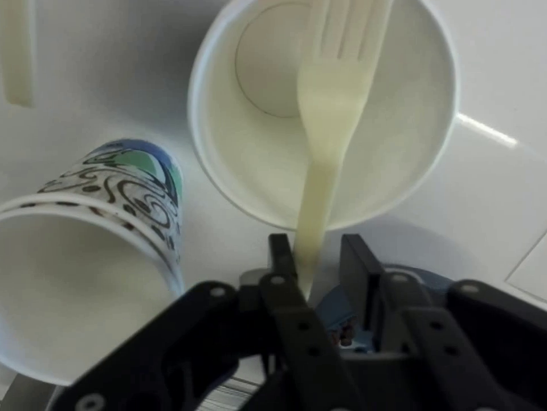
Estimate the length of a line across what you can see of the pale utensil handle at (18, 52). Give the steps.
Real span ~ 1.0 cm
Opposite edges: (1, 53), (35, 52)
Span in the image = sqrt((35 - 1)**2 + (53 - 52)**2) = 34 px
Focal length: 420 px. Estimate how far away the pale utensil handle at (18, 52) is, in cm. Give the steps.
Distance = focal length * real span / span in the image = 420 * 1.0 / 34 = 12.4 cm
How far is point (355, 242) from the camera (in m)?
0.156
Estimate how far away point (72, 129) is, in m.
0.254
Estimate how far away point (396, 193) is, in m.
0.150
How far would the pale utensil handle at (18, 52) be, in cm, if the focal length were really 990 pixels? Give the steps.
Distance = focal length * real span / span in the image = 990 * 1.0 / 34 = 29.1 cm
